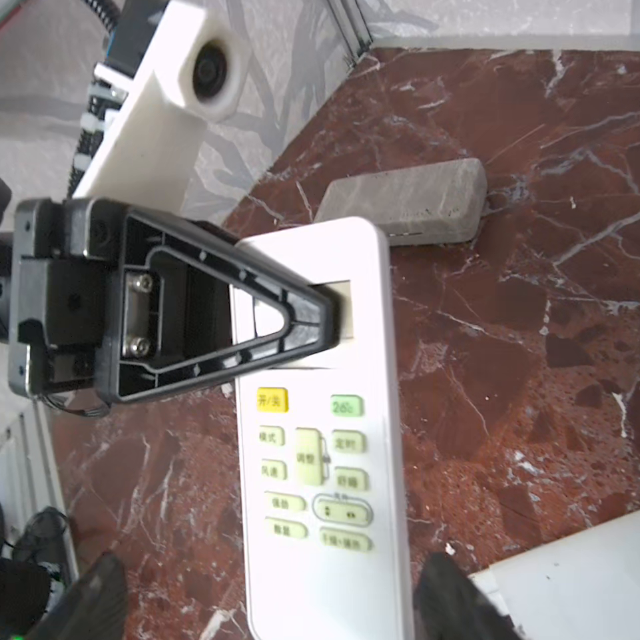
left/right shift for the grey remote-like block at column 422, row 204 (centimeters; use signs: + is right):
14.7
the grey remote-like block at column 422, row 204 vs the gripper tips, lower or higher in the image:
higher
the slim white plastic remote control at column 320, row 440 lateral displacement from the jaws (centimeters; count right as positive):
1.8
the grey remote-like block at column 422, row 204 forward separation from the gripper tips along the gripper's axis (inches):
13.5
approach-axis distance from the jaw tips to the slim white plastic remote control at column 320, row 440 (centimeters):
4.6
